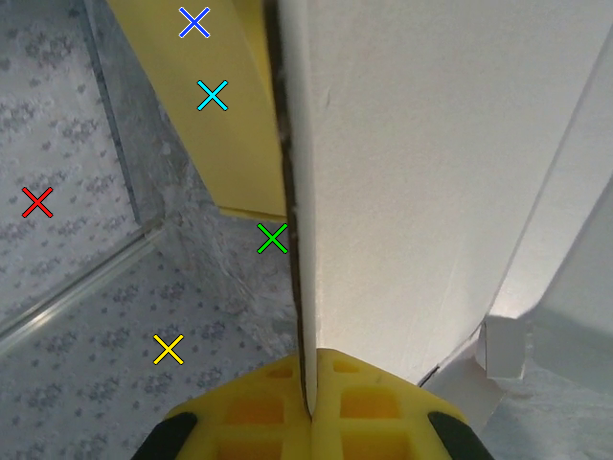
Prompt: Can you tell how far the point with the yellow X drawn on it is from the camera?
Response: Around 688mm.

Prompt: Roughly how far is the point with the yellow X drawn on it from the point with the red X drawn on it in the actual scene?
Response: Around 332mm.

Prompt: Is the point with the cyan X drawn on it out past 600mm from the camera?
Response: Nope.

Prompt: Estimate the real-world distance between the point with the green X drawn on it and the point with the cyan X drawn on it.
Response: Around 180mm.

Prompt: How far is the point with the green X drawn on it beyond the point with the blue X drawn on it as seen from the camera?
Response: Around 178mm.

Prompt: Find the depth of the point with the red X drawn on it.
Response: Around 520mm.

